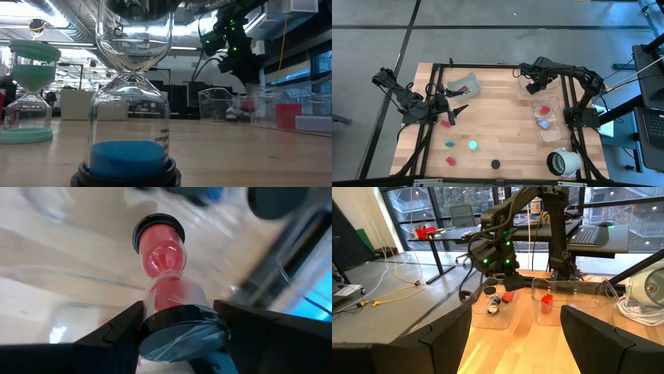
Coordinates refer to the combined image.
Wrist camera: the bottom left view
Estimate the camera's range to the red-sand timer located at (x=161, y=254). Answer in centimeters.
The depth is 12.3 centimeters.
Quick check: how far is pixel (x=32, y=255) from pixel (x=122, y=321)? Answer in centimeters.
Best guess: 15.4 centimeters.
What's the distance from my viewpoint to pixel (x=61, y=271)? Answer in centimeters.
18.4 centimeters, roughly.
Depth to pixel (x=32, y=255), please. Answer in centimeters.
Maybe 16.9 centimeters.
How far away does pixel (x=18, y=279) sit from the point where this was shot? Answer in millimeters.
175 millimeters.
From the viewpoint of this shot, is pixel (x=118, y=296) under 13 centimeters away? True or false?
false
